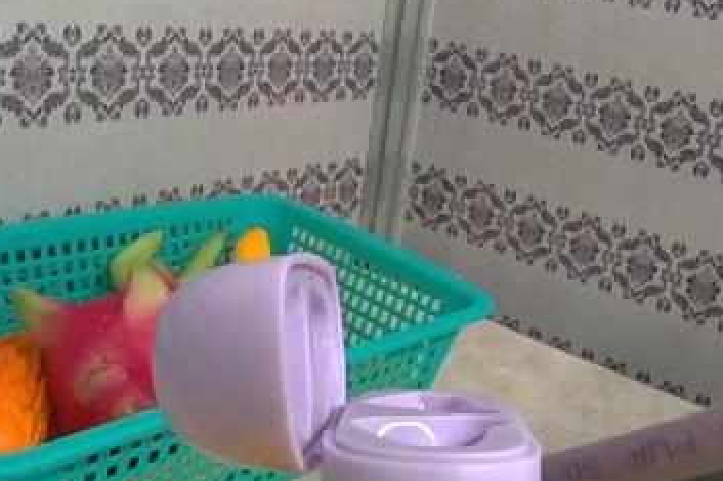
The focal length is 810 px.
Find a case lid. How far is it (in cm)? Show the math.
Pixel: (250, 363)
Edge pixels: (249, 260), (249, 465)
Size in the image = 465 - 260 = 205 px
Actual size ≈ 2.1 cm
Distance from the camera = focal length * actual size / size in the image = 810 * 2.1 / 205 = 8.3 cm
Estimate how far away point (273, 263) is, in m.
0.083
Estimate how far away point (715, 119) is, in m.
0.697
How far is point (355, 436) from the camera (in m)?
0.072
